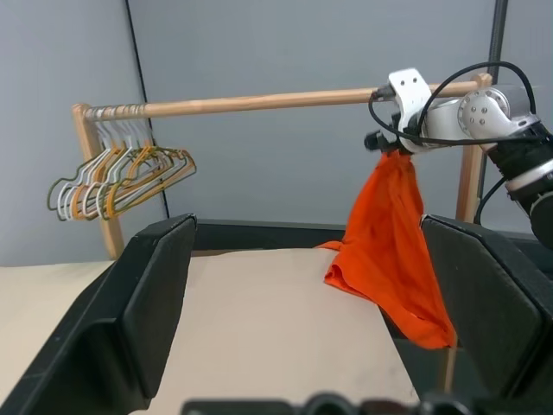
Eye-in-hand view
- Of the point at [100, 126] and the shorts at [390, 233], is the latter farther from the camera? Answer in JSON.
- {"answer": false}
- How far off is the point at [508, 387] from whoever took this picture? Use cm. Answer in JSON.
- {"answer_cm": 6.8}
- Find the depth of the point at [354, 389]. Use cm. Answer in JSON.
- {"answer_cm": 38.6}
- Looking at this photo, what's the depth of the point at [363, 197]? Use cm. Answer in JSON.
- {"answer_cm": 62.5}
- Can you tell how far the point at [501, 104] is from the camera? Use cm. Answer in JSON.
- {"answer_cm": 36.6}
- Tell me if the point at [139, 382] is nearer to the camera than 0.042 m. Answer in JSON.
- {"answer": false}
